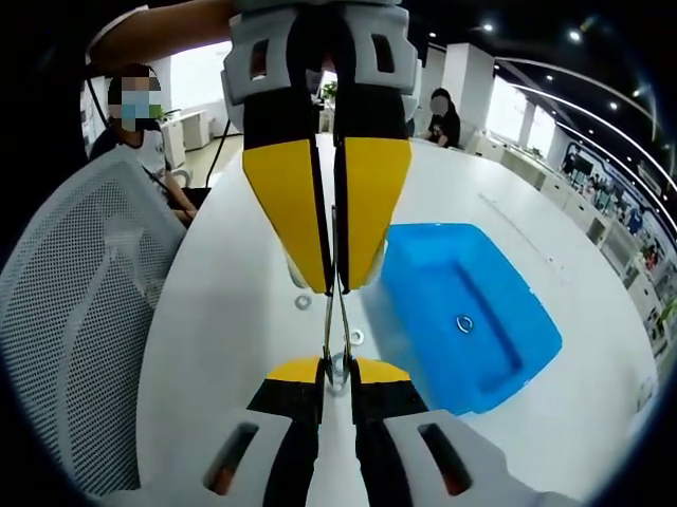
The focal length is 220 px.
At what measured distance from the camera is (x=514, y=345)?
0.155 m

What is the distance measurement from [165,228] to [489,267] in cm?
38.2

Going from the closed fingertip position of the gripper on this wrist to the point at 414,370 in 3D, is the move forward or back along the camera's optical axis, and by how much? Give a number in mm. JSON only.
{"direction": "forward", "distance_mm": 24}

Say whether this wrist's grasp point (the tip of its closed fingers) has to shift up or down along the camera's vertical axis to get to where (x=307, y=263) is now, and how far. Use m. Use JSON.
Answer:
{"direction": "up", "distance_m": 0.060}

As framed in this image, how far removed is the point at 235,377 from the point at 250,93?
167 mm

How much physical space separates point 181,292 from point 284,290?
0.354 ft

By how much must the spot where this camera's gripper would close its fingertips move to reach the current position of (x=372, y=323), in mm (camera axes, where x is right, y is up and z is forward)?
(23, 7, 55)

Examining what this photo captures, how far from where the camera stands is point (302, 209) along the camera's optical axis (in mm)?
61

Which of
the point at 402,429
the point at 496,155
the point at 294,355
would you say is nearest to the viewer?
the point at 402,429

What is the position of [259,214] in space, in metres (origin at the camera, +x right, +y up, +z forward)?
(-0.110, 0.059, 0.287)

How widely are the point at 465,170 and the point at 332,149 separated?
1.367 ft

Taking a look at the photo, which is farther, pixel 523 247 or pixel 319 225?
pixel 523 247

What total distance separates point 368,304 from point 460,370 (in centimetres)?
10.4

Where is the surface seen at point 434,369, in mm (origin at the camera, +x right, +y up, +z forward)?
(65, -77, 132)

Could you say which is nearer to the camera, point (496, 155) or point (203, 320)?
point (203, 320)

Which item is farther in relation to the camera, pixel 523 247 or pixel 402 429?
pixel 523 247

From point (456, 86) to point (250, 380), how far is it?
14.954ft

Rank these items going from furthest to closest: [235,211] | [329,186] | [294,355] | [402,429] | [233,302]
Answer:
[329,186] → [235,211] → [233,302] → [294,355] → [402,429]

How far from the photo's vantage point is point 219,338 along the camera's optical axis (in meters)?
0.153

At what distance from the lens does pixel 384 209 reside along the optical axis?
0.063 meters

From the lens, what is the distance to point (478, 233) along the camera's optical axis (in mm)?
212

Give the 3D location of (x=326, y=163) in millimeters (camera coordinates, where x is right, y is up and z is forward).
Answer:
(-32, 208, 460)

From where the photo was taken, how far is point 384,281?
0.692ft

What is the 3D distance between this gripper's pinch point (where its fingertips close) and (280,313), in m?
0.078

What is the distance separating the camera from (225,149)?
2.981 meters

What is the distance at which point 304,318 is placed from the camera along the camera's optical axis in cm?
17.8

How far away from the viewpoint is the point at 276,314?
179 millimetres
